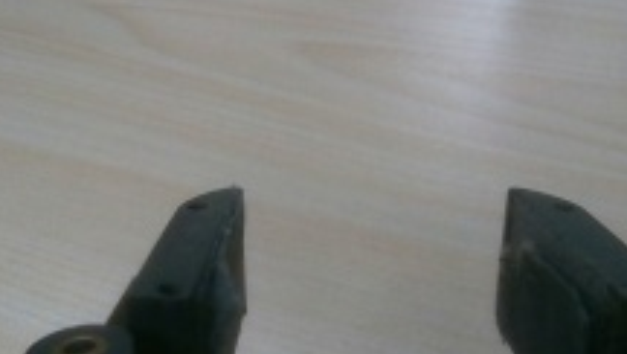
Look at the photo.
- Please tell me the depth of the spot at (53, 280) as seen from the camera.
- 162 mm
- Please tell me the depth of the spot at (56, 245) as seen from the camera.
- 170 mm
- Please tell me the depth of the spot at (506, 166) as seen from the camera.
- 171 mm
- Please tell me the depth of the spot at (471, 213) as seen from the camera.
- 162 mm
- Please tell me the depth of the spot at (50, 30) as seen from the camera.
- 238 mm
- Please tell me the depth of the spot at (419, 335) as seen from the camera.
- 141 mm
